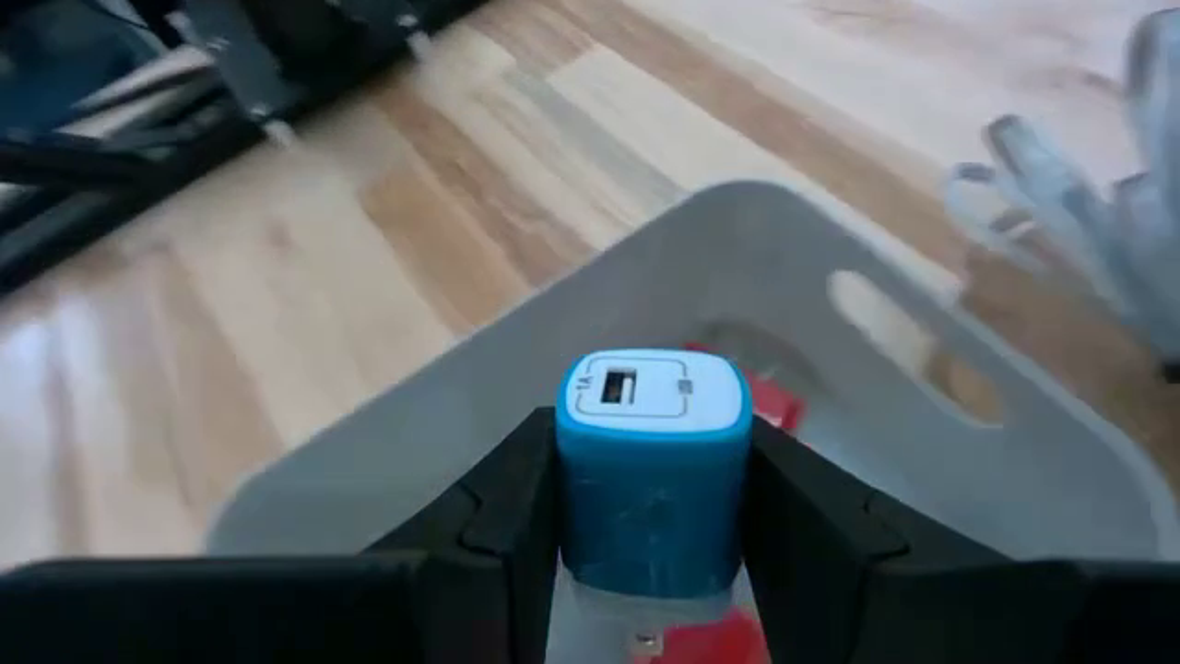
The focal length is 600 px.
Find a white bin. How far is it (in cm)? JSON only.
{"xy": [1042, 482], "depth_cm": 14.5}
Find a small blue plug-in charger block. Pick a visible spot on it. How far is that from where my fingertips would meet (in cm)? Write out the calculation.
Where the fingertips would meet: pixel (648, 436), depth ≈ 10.9 cm
Small blue plug-in charger block: pixel (653, 404), depth ≈ 8.6 cm
Ahead = object depth - fingertip depth = 8.6 - 10.9 = -2.3 cm
Right of the fingertips ≈ -0.1 cm
Down from the fingertips ≈ -0.8 cm
Total distance = √(ahead² + right² + down²) = √((-2.3)² + (-0.1)² + (-0.8)²) = 2.4 cm
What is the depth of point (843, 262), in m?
0.175
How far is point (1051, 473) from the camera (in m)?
0.141
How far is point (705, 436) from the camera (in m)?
0.081
